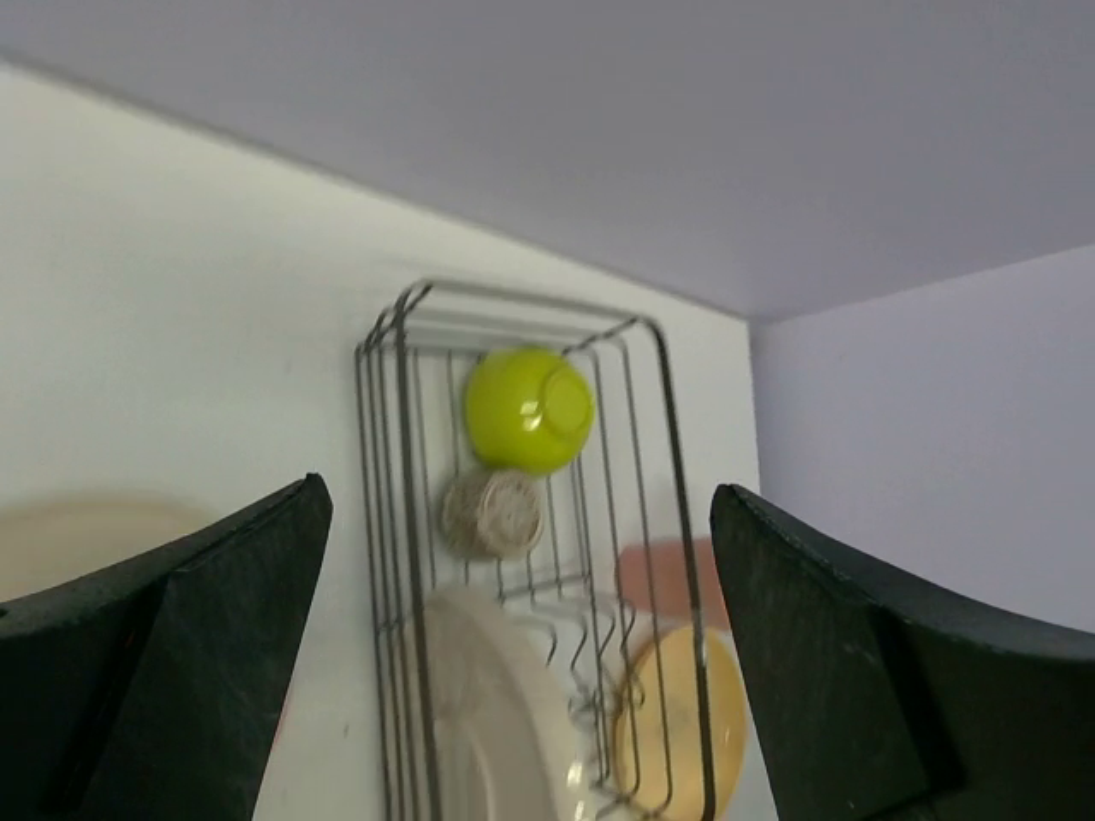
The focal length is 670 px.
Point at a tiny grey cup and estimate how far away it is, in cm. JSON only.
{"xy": [491, 512], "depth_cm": 47.2}
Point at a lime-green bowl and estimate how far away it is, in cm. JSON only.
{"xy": [531, 409], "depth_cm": 49.6}
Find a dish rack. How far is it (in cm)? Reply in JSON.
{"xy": [621, 495], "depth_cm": 66.4}
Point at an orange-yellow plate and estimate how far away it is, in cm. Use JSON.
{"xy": [644, 736], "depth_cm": 63.5}
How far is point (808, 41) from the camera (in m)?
0.37
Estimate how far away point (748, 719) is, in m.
0.72
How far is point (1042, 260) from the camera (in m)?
0.69
